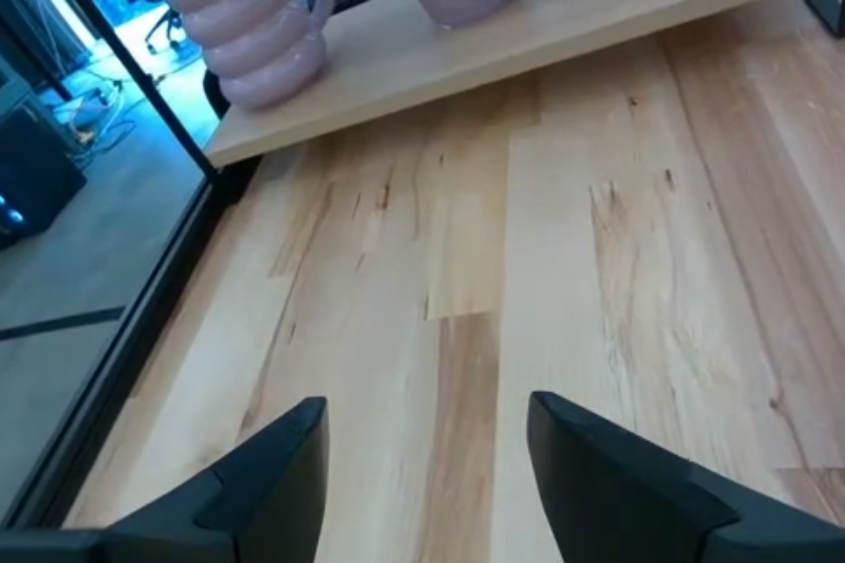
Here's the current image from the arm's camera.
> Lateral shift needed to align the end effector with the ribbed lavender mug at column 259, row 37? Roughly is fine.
Left by 90 mm.
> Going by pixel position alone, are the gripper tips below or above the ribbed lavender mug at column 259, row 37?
Below.
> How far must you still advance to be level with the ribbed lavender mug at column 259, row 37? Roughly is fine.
335 mm.
